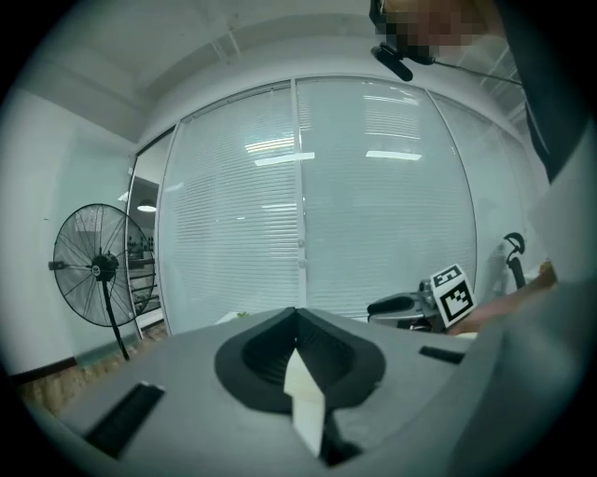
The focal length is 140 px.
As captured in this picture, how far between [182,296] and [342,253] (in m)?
1.066

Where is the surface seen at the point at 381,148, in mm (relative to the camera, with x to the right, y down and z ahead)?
(446, -481, 614)

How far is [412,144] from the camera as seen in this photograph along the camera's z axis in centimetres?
58.6

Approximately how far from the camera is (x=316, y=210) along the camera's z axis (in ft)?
2.140

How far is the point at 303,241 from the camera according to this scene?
64.9 centimetres

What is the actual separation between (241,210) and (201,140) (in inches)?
28.60

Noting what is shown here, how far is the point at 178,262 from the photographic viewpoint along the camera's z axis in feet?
2.544

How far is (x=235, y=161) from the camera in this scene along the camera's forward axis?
2.425 ft

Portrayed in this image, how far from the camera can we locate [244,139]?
741mm

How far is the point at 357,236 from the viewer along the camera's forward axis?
0.619 meters

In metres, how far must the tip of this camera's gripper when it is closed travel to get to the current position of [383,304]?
0.252

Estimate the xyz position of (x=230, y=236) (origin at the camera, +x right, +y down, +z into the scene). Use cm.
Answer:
(-36.6, -1.1, 71.8)

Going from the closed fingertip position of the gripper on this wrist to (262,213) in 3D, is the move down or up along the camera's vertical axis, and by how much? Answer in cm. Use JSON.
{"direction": "up", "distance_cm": 17.7}

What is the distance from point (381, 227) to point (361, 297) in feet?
1.126

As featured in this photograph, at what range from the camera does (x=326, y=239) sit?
63.9 cm

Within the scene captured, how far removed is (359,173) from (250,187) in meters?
0.569

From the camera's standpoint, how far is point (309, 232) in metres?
0.653

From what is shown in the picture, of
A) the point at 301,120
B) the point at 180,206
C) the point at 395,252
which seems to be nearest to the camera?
the point at 395,252

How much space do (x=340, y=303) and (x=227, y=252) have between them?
2.102 feet

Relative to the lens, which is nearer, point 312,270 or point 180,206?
point 312,270

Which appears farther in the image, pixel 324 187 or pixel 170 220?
pixel 170 220

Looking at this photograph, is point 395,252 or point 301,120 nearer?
point 395,252

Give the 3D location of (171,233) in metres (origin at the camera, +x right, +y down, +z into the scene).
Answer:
(-0.897, -0.034, 0.793)

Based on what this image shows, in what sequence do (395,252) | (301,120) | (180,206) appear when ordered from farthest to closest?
(180,206) → (301,120) → (395,252)

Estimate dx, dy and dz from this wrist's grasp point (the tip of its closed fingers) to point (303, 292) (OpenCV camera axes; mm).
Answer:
(16, 202, 529)

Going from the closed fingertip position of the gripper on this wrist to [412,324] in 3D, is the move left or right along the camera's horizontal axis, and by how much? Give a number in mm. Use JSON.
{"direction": "right", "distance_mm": 184}

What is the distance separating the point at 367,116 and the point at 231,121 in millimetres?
895
